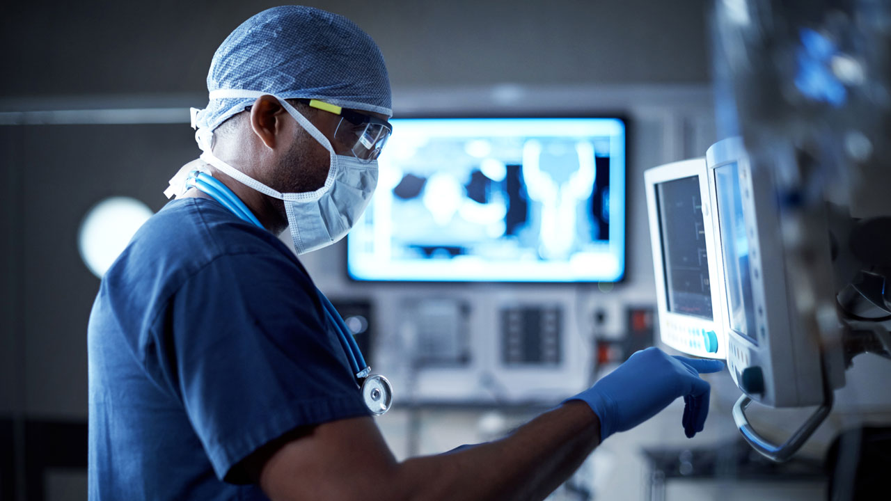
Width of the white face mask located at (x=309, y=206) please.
About 14.4 cm, judging by the image.
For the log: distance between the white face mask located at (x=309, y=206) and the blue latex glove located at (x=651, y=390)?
Looks like 46.9 cm.
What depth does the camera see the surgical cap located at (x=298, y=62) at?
That's 98.9 cm.
